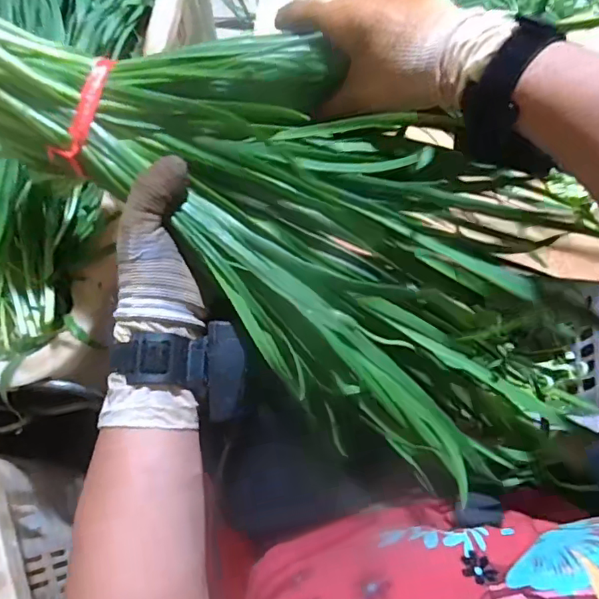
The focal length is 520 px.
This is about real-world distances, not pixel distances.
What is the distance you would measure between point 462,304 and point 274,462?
7.50 inches

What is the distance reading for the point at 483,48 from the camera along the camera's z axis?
0.30 metres

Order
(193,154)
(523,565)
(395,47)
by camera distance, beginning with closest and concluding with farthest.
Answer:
1. (523,565)
2. (395,47)
3. (193,154)

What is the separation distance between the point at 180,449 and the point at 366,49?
291mm

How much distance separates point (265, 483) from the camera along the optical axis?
40.2 centimetres

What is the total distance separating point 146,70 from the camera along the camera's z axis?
36.5 cm

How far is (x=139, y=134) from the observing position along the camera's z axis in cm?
36.9

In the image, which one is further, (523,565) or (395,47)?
(395,47)

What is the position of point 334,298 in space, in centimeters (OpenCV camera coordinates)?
(2.4, 0.0, 34.6)

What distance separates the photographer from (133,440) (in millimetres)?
336

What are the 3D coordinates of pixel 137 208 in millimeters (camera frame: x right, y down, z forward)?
(-106, -59, 342)

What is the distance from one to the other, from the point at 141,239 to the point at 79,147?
0.271ft

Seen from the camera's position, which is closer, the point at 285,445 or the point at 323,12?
the point at 323,12

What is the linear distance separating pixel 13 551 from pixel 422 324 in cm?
34.9

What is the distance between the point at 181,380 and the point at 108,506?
0.09 m

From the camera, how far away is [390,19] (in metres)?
0.33

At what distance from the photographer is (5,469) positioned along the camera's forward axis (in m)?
0.48

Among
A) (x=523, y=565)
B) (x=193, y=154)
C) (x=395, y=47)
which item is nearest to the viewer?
(x=523, y=565)

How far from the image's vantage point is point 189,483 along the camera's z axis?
0.34m

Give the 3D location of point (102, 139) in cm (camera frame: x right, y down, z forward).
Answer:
(-13.7, -11.1, 36.6)

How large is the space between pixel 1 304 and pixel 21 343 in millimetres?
38

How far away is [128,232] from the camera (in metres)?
0.35

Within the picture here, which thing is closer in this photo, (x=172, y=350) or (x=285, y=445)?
(x=172, y=350)
